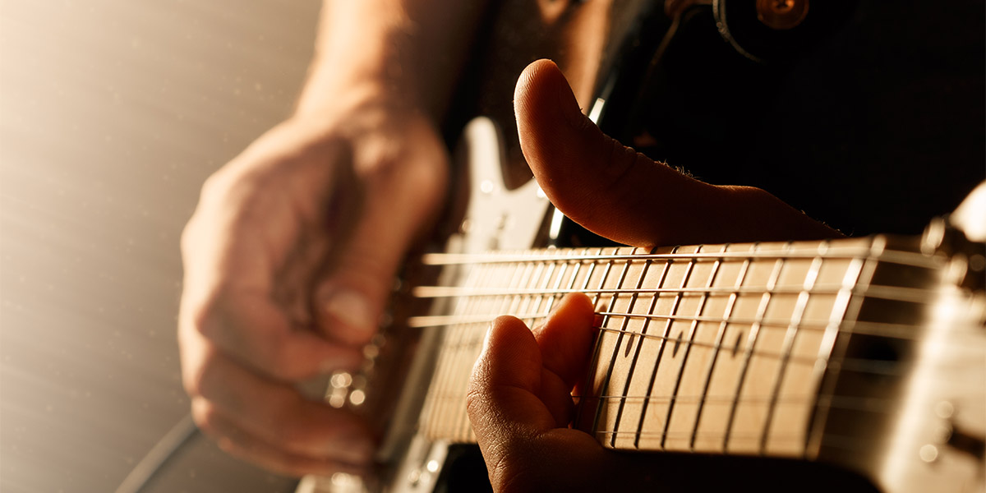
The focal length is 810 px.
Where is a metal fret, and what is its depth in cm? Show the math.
Location: (843, 340)
Endpoints: (812, 450), (874, 237)
Apparent size = sqrt((874 - 812)**2 + (450 - 237)**2) = 222 px
Real size ~ 4.2 cm
Distance = focal length * real size / apparent size = 810 * 4.2 / 222 = 15.3 cm
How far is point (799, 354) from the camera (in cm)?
16.1
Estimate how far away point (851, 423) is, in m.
0.149
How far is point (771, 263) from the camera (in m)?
0.181
